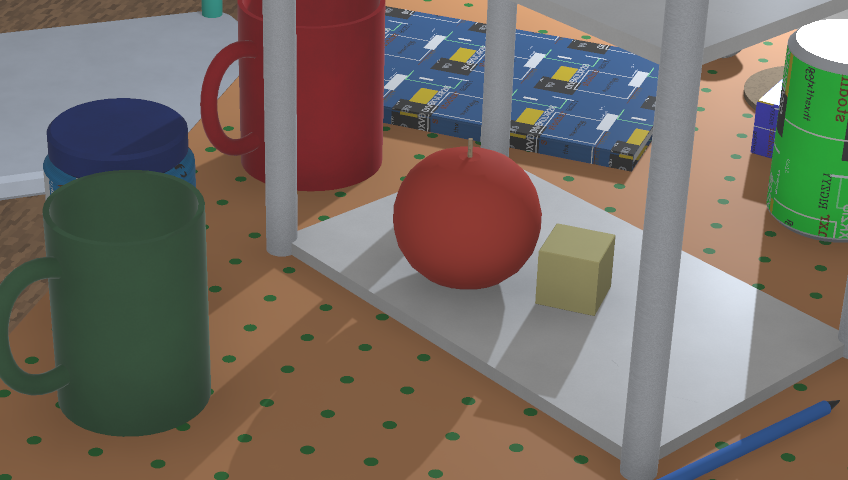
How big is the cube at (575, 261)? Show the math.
Real size: about 4.4 cm
Edge pixels: (566, 309), (582, 228)
Apparent size = sqrt((582 - 566)^2 + (309 - 228)^2) = 83 px
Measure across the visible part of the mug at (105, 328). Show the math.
Real size: about 12.4 cm
Edge pixels: (105, 172), (105, 434)
Apparent size = 434 - 172 = 262 px
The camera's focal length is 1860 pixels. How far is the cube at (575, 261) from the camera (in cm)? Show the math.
Depth = focal length * real size / apparent size = 1860 * 4.4 / 83 = 98.6 cm
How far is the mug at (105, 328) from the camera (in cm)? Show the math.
Depth = focal length * real size / apparent size = 1860 * 12.4 / 262 = 88.0 cm
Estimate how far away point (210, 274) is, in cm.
101.0
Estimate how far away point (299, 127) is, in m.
1.077
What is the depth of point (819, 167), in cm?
103.8
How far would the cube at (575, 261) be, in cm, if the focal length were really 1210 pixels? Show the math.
Depth = focal length * real size / apparent size = 1210 * 4.4 / 83 = 64.1 cm
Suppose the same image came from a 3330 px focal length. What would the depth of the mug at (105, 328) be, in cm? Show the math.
Depth = focal length * real size / apparent size = 3330 * 12.4 / 262 = 157.6 cm
